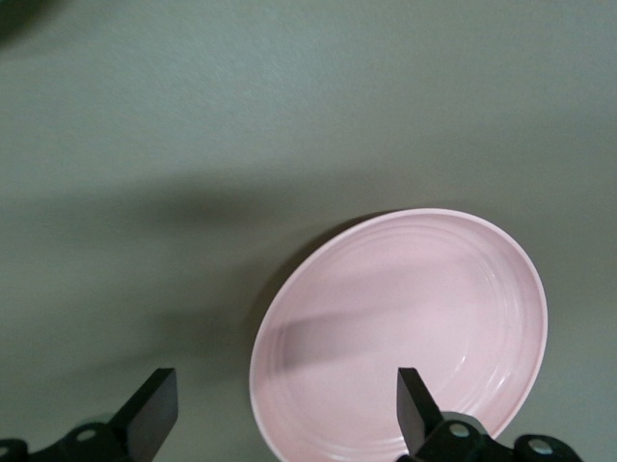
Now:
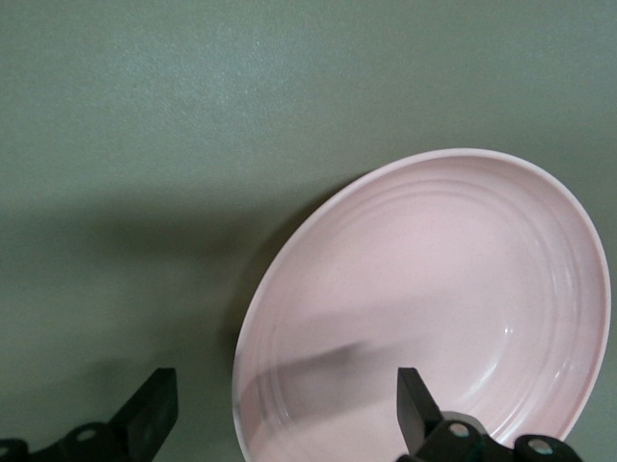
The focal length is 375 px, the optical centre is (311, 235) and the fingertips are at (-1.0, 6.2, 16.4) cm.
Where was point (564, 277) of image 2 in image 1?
[513, 304]
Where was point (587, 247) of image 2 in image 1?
[530, 281]
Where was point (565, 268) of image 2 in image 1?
[513, 295]
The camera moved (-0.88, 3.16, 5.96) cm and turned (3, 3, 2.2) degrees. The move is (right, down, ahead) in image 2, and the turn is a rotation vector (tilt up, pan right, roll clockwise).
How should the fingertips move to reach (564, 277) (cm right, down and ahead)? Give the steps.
Same point in image 1: (513, 304)
Lens distortion: small
With the camera's turn undone = (513, 304) rotated by (-3, -3, -2.2) degrees = (493, 315)
Disparity in x = 493 - 564 = -71 px
Pixels from centre = 493 - 311 = 182 px
Depth = (focal length · move right - pixels from centre · move ahead) / disparity = (375 · (-0.88) - 182 · 5.96) / (-71) = (-330 - 1084.72) / (-71) = -1414.72 / (-71) = 19.9 cm
Right of the camera ≈ 13.6 cm
Down from the camera ≈ 2.3 cm
From the fingertips = (right, down, depth) - fingertips = (13.6, 2.3, 19.9) - (-1.0, 6.2, 16.4) = (14.6, -3.9, 3.5) cm
Would the fingertips close on that exact spot? no
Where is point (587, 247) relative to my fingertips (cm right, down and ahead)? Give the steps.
Same point in image 1: (530, 281)
Lens distortion: small
With the camera's turn undone = (530, 281) rotated by (-3, -3, -2.2) degrees = (508, 292)
Disparity in x = 508 - 587 = -79 px
Pixels from centre = 508 - 311 = 197 px
Depth = (focal length · move right - pixels from centre · move ahead) / disparity = (375 · (-0.88) - 197 · 5.96) / (-79) = (-330 - 1174.12) / (-79) = -1504.12 / (-79) = 19.0 cm
Right of the camera ≈ 14.2 cm
Down from the camera ≈ 0.7 cm
From the fingertips = (right, down, depth) - fingertips = (14.2, 0.7, 19.0) - (-1.0, 6.2, 16.4) = (15.2, -5.5, 2.6) cm
Would the fingertips close on that exact spot? no
